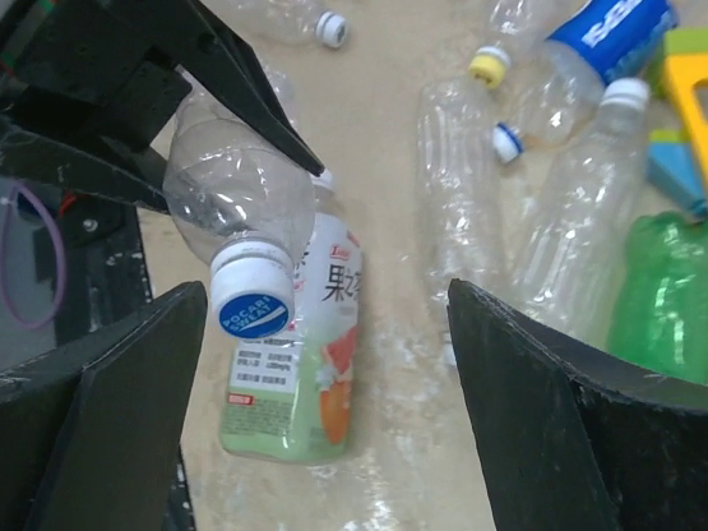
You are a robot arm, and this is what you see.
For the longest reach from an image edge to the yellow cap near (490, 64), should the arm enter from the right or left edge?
left
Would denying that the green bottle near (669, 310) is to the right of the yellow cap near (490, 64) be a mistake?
yes
